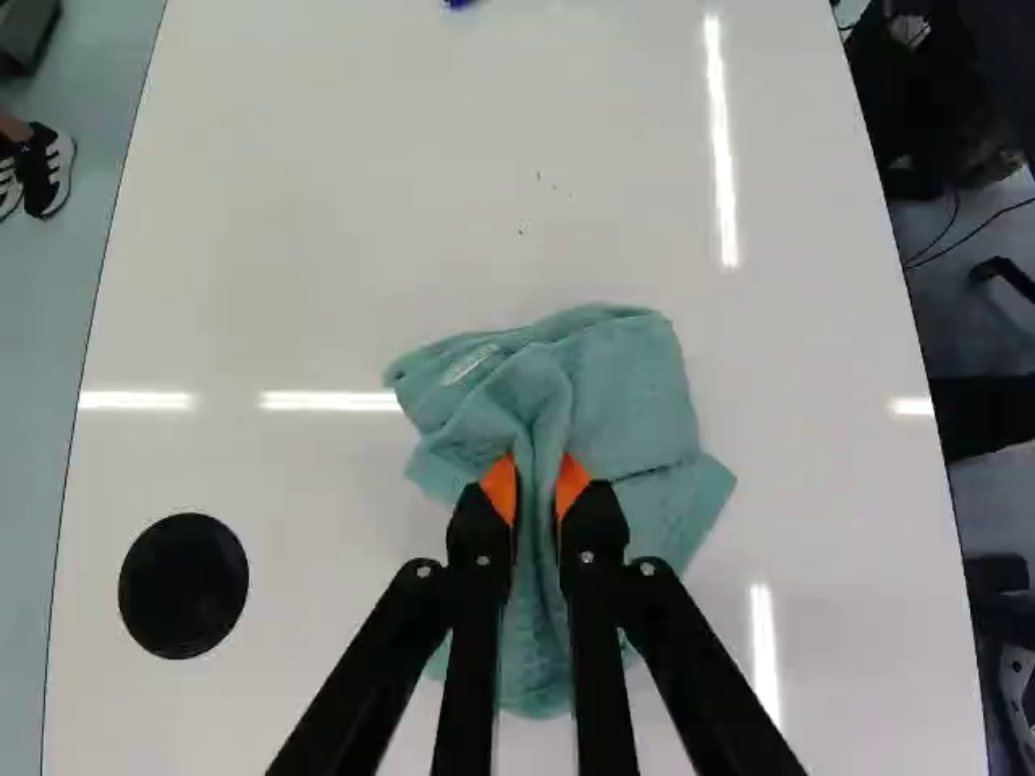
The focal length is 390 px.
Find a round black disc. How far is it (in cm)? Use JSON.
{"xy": [185, 566], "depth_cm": 24.9}
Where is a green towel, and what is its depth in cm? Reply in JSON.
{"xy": [587, 380], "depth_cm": 20.5}
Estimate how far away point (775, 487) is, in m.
0.25
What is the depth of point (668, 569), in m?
0.12
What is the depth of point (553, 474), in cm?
16.0
